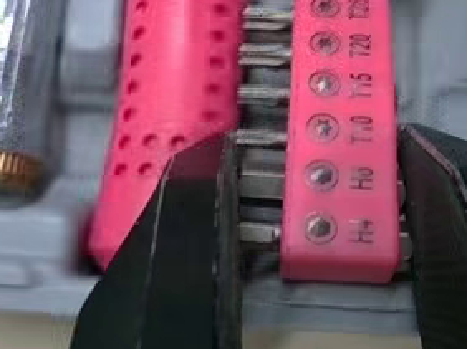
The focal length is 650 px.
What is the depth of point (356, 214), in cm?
9.1
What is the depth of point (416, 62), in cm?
12.1
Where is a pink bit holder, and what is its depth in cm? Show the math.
Pixel: (345, 131)
Edge pixels: (288, 134), (396, 134)
Size in pixels = 396 - 288 = 108 px
Real size ≈ 1.6 cm
Depth = focal length · real size / size in pixels = 650 · 1.6 / 108 = 9.6 cm
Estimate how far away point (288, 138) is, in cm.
9.7
